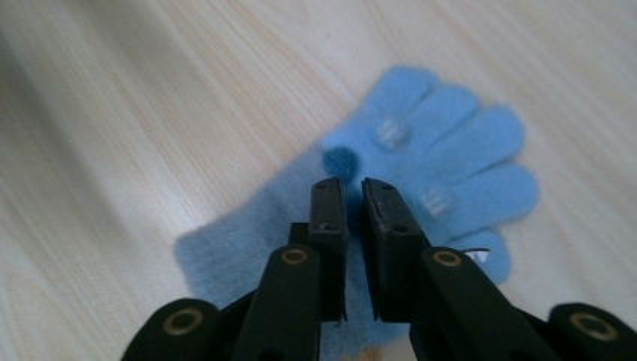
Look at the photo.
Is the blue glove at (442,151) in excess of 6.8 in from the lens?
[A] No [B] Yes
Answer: A
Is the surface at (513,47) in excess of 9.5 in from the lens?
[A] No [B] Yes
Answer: A
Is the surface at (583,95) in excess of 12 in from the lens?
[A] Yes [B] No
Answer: B
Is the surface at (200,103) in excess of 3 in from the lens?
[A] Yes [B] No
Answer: A
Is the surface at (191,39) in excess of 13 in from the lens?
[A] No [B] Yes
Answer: A
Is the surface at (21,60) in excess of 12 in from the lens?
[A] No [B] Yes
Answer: A
